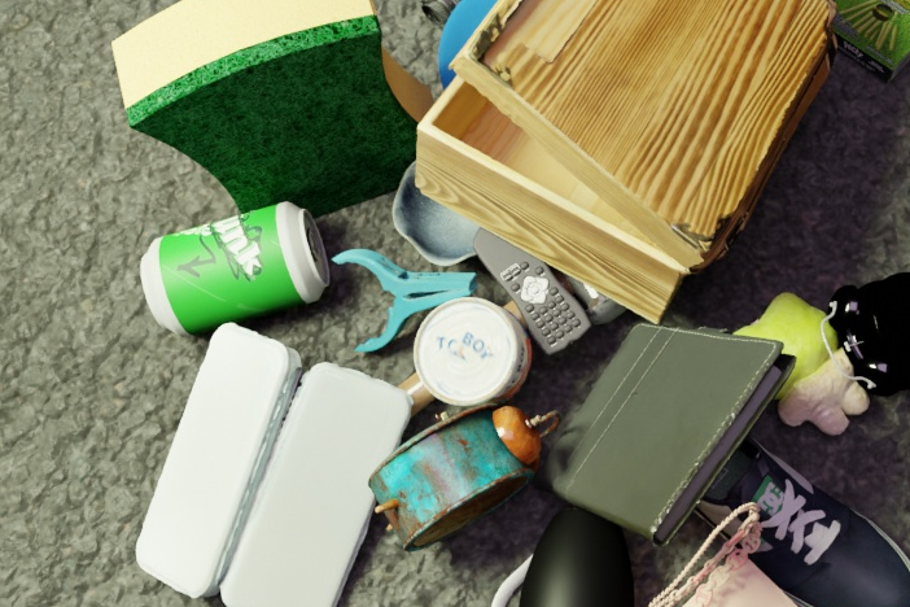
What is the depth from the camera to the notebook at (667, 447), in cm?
87.3
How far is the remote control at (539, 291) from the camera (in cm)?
95.5
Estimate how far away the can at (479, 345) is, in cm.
93.2
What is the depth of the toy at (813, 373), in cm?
94.1
